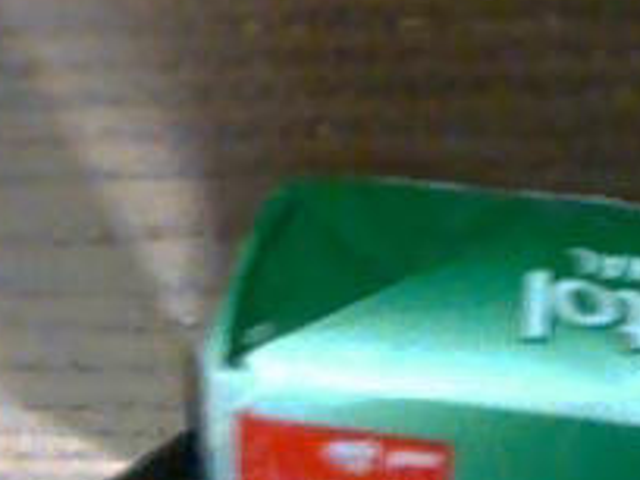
The surface at (x=575, y=186): more than 0.2 m from the lens or not? Answer: No.
Given 0.16 m, is the surface at (x=302, y=95) nearer the camera than that? Answer: Yes.
Tell me the distance from the viewpoint to the surface at (x=459, y=139). (Unit: m) Leave out the unit. Answer: 0.078
How far does the surface at (x=51, y=305) lie from the point of view of this shot (m)? Leave out the unit. Answer: 0.095
how about the surface at (x=196, y=243), is it farther than 0.04 m from the camera Answer: Yes.
In this picture, how far from the camera is the surface at (x=127, y=7) (m)? Leave out the unit. Answer: 0.076
Please tell me the depth of the surface at (x=421, y=227) as seen from the camera. (Unit: m) Leave out the unit. Answer: 0.072
